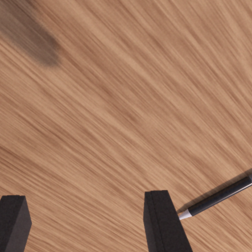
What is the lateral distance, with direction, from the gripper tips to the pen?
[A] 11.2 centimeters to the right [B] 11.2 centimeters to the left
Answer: A
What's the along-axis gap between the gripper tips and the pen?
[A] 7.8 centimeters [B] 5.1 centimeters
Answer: A
